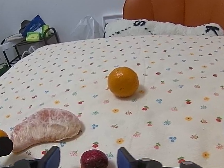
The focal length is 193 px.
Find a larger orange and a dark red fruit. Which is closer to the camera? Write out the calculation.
Larger orange: at (122, 81), depth ≈ 22.9 cm
Dark red fruit: at (94, 163), depth ≈ 15.7 cm
Depths: 15.7 < 22.9
Answer: dark red fruit
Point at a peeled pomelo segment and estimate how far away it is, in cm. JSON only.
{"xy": [47, 128], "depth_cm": 21.4}
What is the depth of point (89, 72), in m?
0.327
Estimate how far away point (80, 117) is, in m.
0.237
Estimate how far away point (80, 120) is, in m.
0.232
